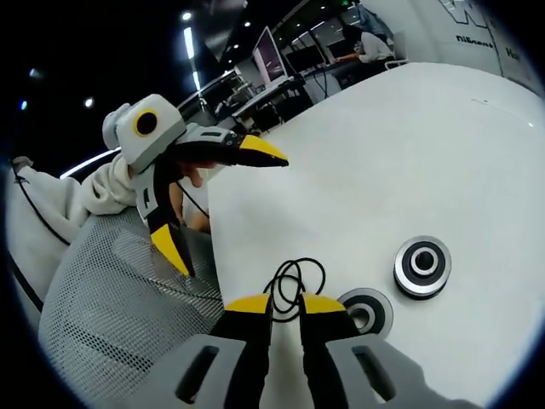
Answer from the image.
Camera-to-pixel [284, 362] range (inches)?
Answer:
3.8 inches.
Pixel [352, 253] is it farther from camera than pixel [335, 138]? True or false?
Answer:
False.
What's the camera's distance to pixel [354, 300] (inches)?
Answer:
3.7 inches.
